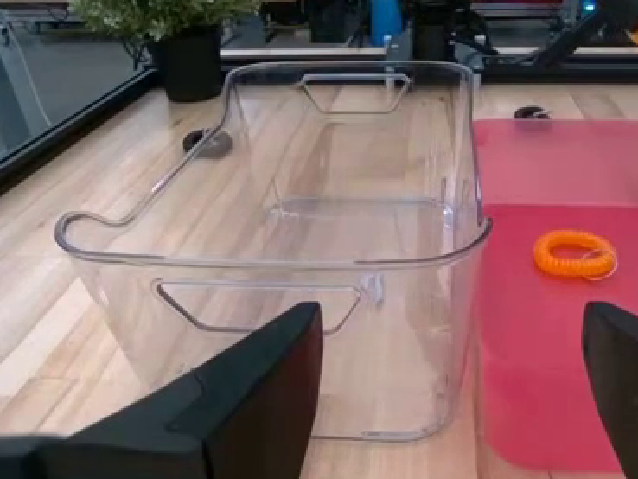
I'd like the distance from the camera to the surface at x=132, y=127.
65.8 centimetres
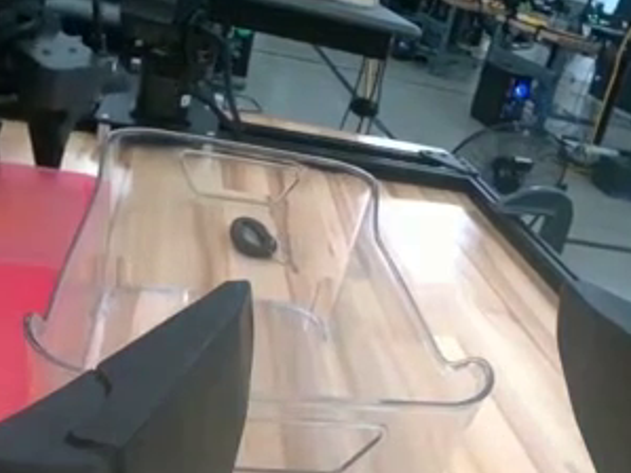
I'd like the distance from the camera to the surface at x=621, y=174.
400.2 centimetres
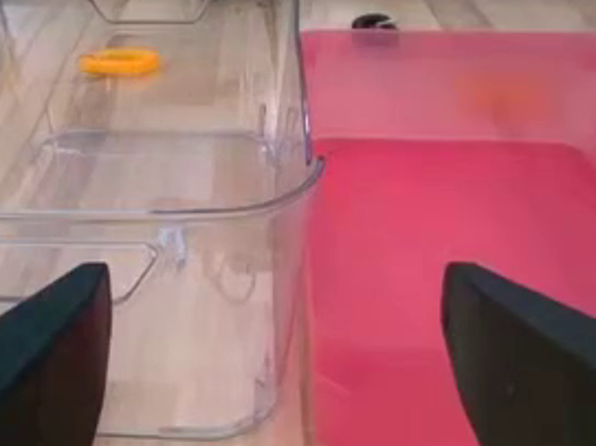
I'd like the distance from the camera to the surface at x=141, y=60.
54.5 centimetres
